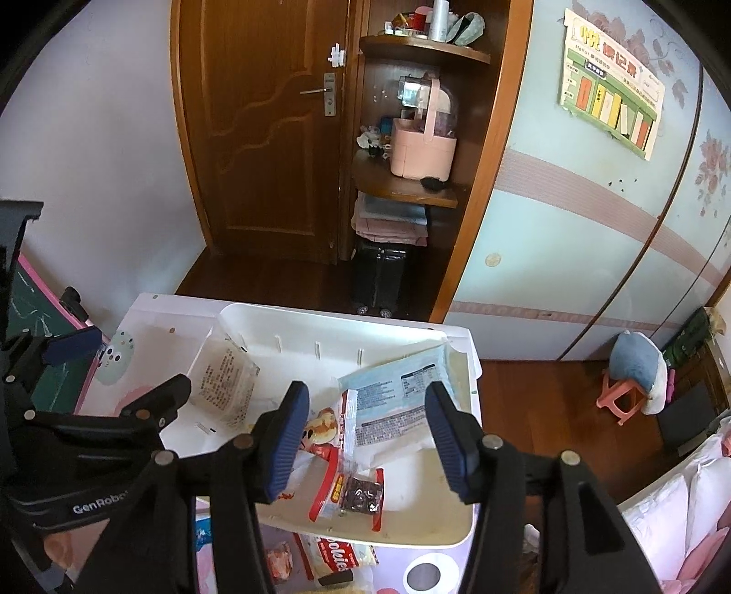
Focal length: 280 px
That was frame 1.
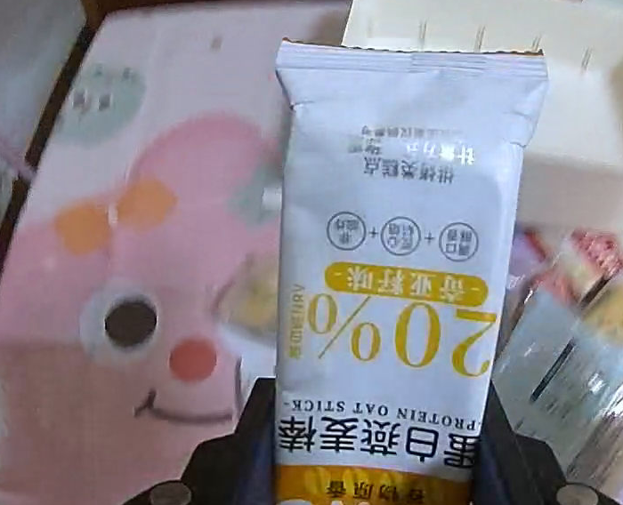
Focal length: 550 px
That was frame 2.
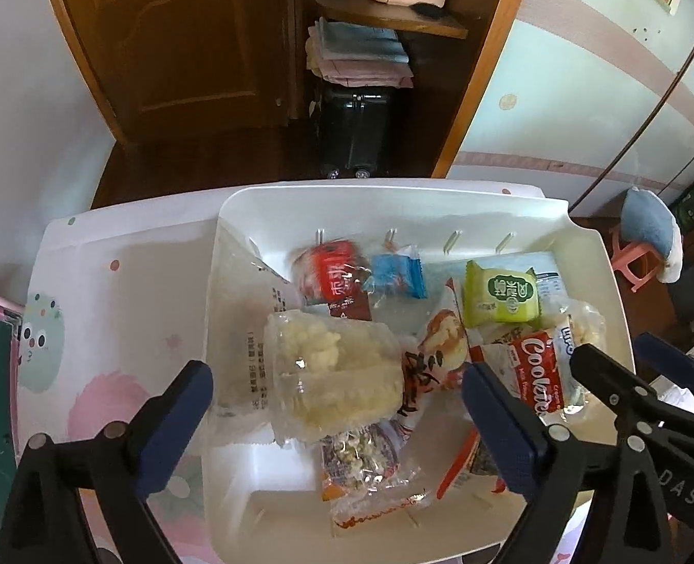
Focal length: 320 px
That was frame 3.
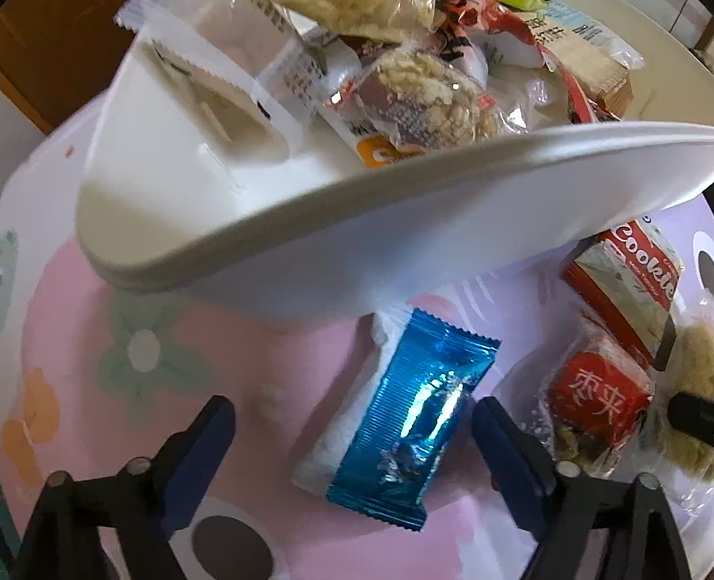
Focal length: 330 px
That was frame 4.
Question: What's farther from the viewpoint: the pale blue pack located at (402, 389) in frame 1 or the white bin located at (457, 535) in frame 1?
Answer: The pale blue pack.

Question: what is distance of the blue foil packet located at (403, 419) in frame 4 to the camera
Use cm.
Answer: 10.6cm.

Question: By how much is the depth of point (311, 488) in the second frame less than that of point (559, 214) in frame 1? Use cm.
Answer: 52.4cm.

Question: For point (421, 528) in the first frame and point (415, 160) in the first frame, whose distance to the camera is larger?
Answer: Point (415, 160) in the first frame.

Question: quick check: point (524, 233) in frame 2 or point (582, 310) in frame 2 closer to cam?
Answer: Point (582, 310) in frame 2.

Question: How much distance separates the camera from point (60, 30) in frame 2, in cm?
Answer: 144.4cm.

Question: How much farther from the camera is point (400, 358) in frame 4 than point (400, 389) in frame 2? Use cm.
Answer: 2.1cm.

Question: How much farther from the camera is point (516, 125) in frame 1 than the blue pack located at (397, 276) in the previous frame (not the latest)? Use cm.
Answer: 19.3cm.

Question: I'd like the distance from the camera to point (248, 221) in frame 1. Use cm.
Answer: 136.4cm.

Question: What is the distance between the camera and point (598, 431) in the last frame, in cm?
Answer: 9.0cm.

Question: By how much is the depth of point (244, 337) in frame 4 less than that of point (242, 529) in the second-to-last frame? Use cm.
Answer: 2.8cm.

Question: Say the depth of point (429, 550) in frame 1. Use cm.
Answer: 23.1cm.

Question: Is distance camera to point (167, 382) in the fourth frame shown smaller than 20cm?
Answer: Yes.

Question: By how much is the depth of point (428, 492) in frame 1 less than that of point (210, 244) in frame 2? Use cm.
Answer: 15.3cm.

